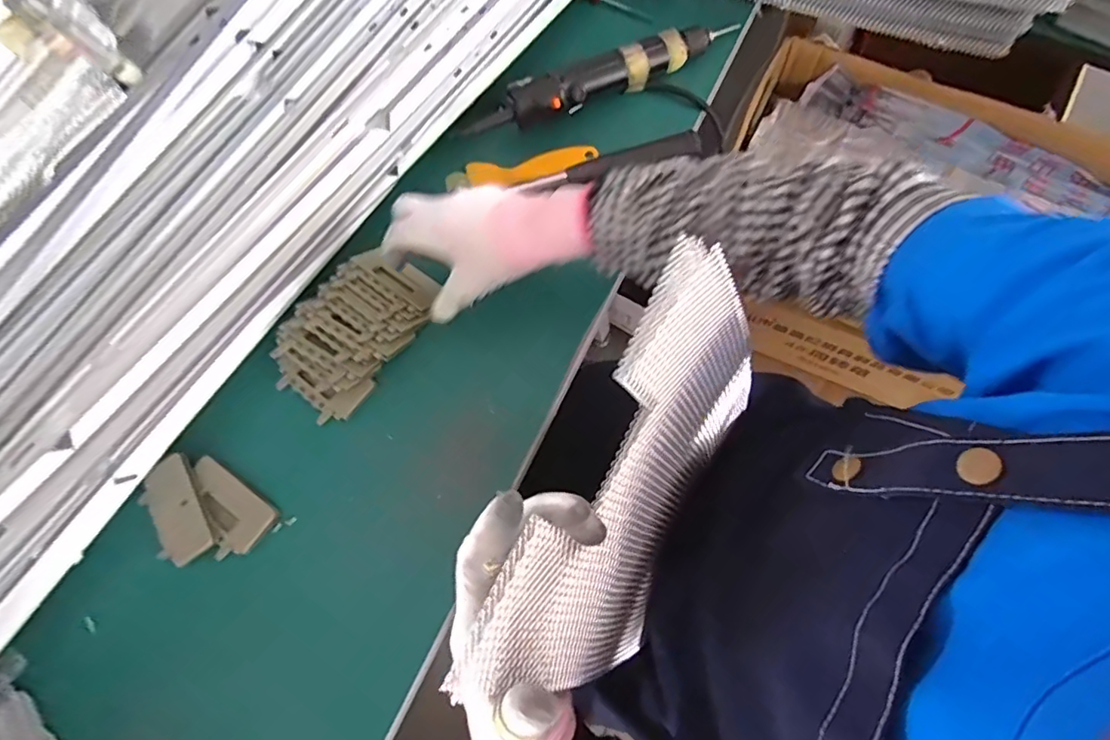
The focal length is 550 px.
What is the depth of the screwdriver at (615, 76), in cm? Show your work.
Edge pixels: (466, 125), (733, 32)
True size parallel to the image plane ≈ 27.0 cm
Apparent size = √((733 − 466)² + (125 − 32)²) = 283 px
Depth = focal length × true size / apparent size = 550 × 27.0 / 283 = 52.5 cm
